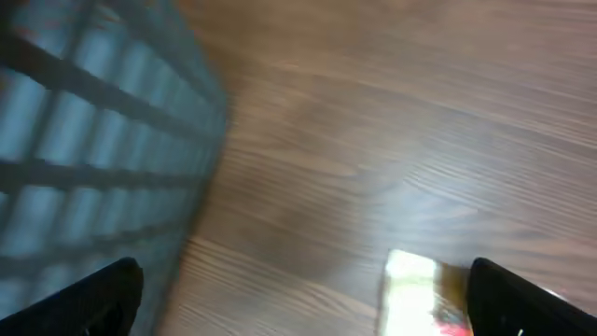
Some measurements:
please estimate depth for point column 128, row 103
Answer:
Approximately 14.3 centimeters.
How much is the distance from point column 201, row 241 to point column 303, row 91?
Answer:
About 19.4 centimeters apart.
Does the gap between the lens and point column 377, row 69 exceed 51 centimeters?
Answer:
No
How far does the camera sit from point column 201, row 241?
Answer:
It's 32.2 centimeters away.
